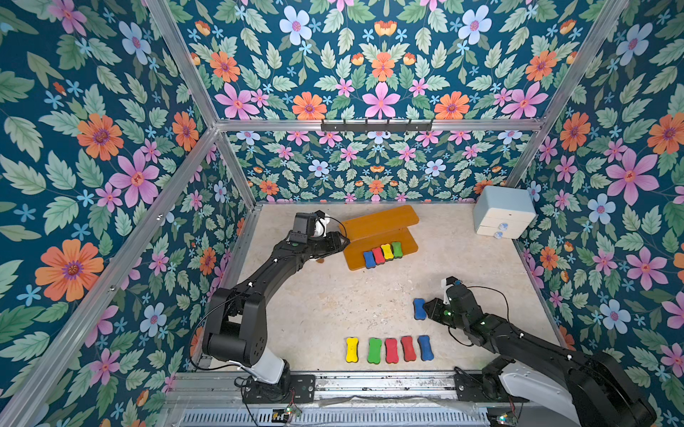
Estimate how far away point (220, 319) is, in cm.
45.8
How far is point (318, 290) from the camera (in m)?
0.959
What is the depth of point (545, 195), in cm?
97.0
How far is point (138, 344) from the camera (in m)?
0.663
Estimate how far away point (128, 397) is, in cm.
63.6
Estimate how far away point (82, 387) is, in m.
0.530
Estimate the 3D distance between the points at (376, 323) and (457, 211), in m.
0.661
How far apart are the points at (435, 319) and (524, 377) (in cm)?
24.9
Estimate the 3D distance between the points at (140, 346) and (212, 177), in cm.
57.9
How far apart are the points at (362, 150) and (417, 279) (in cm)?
55.6
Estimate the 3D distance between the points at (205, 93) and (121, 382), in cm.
85.5
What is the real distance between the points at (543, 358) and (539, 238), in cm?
64.9
